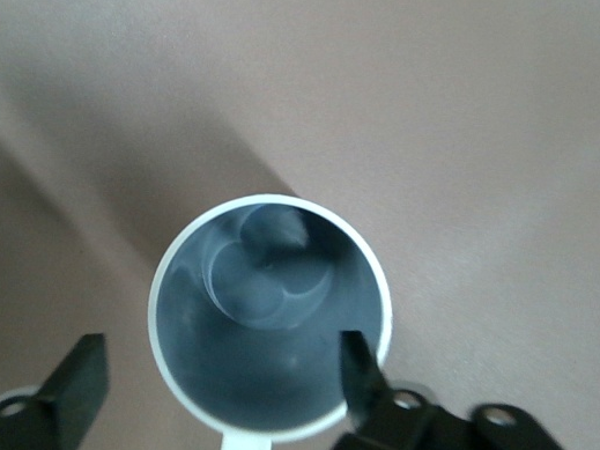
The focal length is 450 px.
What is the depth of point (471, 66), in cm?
24.5
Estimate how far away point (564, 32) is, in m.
0.243
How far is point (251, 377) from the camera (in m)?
0.189
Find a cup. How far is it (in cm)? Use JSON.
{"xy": [259, 285], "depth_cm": 23.7}
